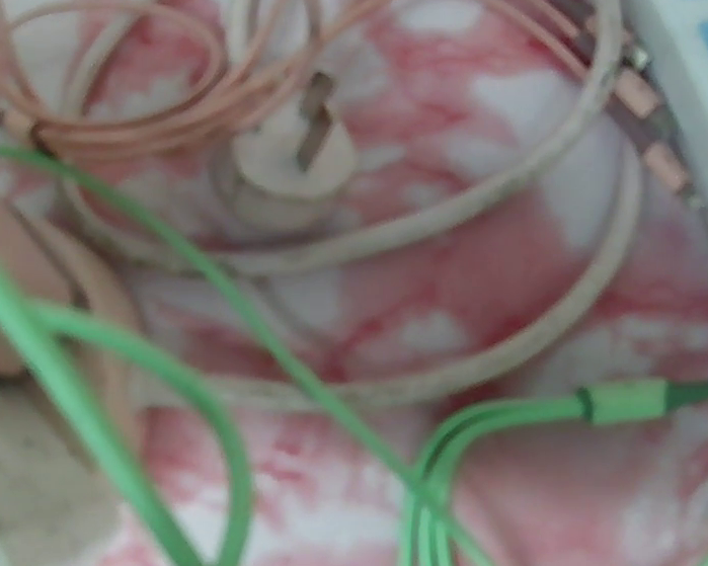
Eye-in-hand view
If I'm looking through this camera, how far away is the surface at (x=340, y=201)? Answer in a sentence.
The surface at (x=340, y=201) sits about 18.6 cm away.

How far from the surface at (x=340, y=201) is the surface at (x=612, y=180)? Tell me briefly.
Somewhere around 7.7 cm.

The surface at (x=467, y=506) — depth? Answer in a sentence.
It's 17.1 cm away.

Tell me the distance between the surface at (x=262, y=281) and the surface at (x=467, y=506). Tell me briefly.
Best guess: 8.2 cm.

What's the distance between the surface at (x=665, y=381) and the surface at (x=345, y=325)? Tell me briefly.
Straight line: 8.6 cm.

If I'm looking through this camera, how far away is the surface at (x=291, y=214)? Answer in a sentence.
It's about 17.2 cm away.

how about the surface at (x=612, y=180), is it farther than 13 cm from the camera
True or false?
True

